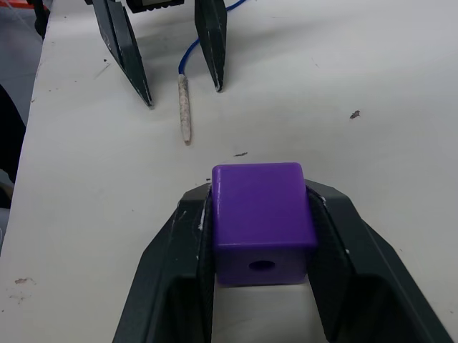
**4 cm wide hole, the purple block at x=261, y=219 pass or not**
yep

**Estimate the physical length of the purple block at x=261, y=219 from the picture. Use a full sentence.**
Physically, the purple block at x=261, y=219 is about 3.8 cm in length.

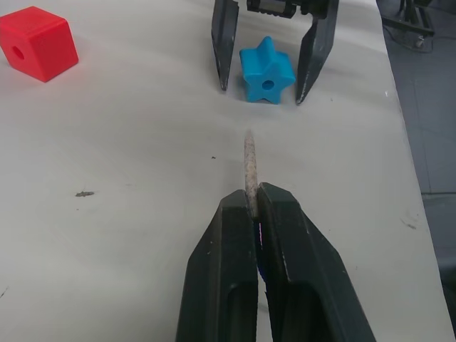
**2 cm wide hole, the star block at x=267, y=72 pass or not**
nope

